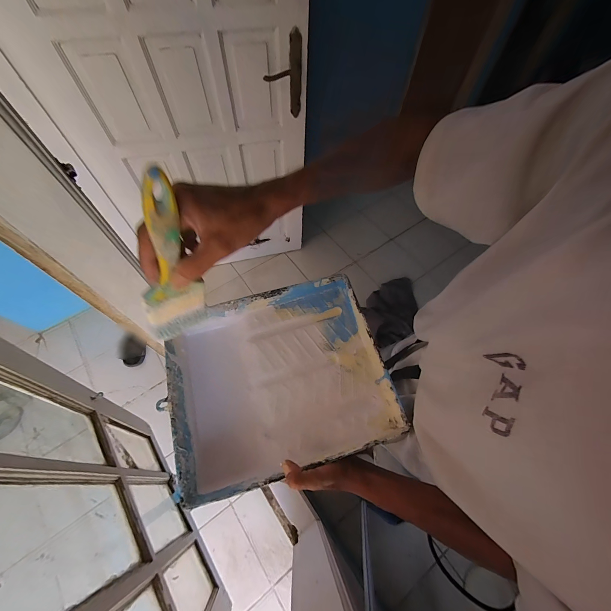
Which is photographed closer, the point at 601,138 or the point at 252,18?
the point at 601,138

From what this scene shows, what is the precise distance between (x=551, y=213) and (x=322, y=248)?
1733mm

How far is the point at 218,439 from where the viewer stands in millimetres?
452

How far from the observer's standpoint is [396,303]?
5.462 feet

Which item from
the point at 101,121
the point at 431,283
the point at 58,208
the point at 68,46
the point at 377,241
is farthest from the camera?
the point at 377,241

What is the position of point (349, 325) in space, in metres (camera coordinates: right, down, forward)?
(0.083, 0.038, 0.528)

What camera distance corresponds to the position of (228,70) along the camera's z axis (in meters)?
0.95

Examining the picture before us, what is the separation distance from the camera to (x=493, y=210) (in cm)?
26.9

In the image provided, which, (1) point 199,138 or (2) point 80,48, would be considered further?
(1) point 199,138

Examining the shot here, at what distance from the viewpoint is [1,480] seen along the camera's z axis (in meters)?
0.32

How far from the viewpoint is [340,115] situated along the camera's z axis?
114.6 cm

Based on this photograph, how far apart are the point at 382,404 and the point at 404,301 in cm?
131.0

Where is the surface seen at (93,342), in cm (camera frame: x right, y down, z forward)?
(-119.6, 20.7, 157.1)

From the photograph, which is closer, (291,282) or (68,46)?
(68,46)

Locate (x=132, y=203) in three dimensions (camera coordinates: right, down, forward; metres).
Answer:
(-0.791, -0.467, 1.274)

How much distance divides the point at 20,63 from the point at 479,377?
1.37 m

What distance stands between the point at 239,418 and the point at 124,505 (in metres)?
0.34

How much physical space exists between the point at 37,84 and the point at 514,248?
1.34 meters

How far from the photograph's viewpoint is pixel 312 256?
188.1 cm

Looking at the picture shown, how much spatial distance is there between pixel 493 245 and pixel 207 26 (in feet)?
3.56

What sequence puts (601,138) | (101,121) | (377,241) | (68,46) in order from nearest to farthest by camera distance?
(601,138), (68,46), (101,121), (377,241)

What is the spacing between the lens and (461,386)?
11.76 inches

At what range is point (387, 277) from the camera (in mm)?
1833
